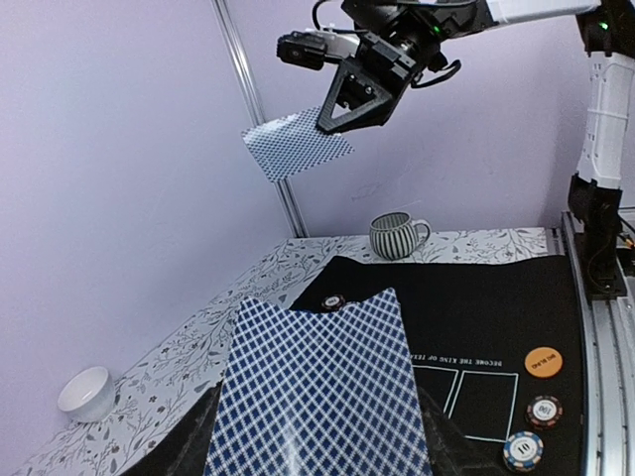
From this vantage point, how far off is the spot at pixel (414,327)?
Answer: Roughly 0.481m from the viewpoint.
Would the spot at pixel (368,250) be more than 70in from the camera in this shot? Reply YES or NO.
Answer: NO
